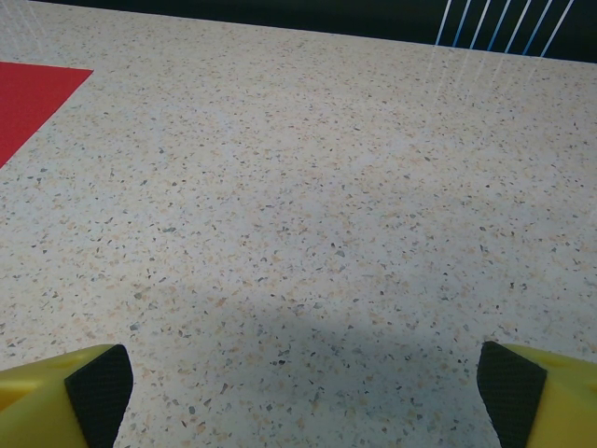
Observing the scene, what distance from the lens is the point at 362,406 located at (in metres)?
0.16

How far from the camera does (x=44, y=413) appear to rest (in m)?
0.06

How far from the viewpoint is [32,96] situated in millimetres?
300

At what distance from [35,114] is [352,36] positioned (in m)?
0.30

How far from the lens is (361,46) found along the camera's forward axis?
0.37m

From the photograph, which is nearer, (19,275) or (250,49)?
(19,275)

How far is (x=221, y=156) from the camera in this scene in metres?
0.26

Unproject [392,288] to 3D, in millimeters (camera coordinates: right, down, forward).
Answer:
(49, 33, 195)

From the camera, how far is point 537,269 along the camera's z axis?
0.674ft

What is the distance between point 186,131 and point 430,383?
0.23 m

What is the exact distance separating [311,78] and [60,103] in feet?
0.69

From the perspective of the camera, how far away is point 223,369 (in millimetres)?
167

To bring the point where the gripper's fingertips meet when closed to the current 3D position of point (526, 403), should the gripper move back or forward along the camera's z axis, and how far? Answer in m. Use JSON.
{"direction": "back", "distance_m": 0.018}

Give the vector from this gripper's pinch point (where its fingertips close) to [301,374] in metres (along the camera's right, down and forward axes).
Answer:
(-0.001, 0.032, 0.073)

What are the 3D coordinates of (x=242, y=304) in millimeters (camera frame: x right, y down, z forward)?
(-29, 39, 187)

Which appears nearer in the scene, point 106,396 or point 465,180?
point 106,396

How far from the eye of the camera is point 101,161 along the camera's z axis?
25.3cm

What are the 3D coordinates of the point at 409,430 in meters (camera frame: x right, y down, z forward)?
(0.046, 0.086, 0.153)

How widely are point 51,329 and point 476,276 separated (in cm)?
22.1

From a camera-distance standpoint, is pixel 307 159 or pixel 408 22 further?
pixel 408 22

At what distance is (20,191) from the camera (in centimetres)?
23.3

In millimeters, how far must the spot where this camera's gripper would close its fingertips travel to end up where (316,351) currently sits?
84

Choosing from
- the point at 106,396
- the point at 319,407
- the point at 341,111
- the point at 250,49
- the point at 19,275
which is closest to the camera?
the point at 106,396

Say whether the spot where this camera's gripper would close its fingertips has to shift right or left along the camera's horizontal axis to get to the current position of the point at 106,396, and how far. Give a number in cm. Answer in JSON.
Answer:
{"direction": "left", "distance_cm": 4.6}

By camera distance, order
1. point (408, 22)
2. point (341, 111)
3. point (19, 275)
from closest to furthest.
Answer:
1. point (19, 275)
2. point (341, 111)
3. point (408, 22)

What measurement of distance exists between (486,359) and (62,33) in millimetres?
468

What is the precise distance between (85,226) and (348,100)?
22.0 centimetres
